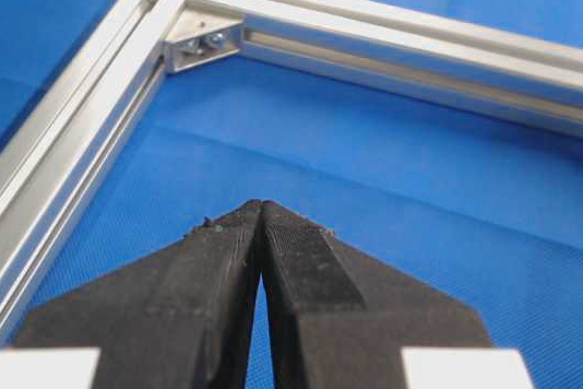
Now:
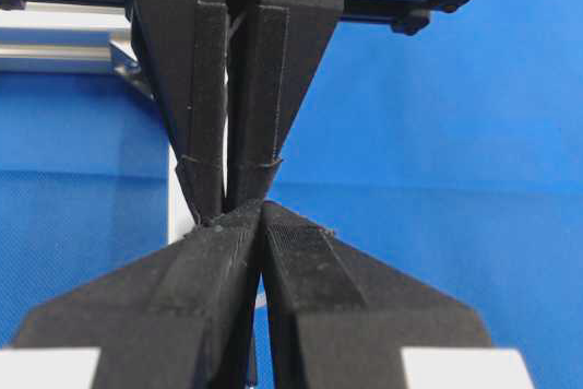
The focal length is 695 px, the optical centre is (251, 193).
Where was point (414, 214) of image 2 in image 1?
out of view
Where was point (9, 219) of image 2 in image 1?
[504, 281]
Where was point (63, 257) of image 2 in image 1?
[566, 341]
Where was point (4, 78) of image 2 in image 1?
[484, 121]
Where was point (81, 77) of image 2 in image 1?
[564, 137]
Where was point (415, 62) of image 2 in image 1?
out of view
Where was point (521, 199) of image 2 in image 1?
out of view
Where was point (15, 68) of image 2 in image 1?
[498, 113]
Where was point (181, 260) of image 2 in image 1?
on the gripper
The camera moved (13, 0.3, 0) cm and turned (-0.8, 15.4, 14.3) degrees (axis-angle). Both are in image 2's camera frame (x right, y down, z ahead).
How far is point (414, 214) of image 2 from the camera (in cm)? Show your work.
Same point in image 1: out of view, so can't triangulate
Depth ≈ 31.3 cm
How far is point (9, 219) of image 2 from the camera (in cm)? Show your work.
Same point in image 1: (504, 281)
Lens distortion: small
Corrected for the turn = (504, 281) rotated by (0.8, -15.4, -14.3) degrees = (320, 227)
Parallax in x = 320 - 9 = 311 px
Pixels from centre = 320 - 251 = 69 px
Depth = (focal length · move right - pixels from centre · move ahead) / parallax = (695 · 13 - 69 · 0) / 311 = (9035 - 0) / 311 = 9035 / 311 = 29.1 cm
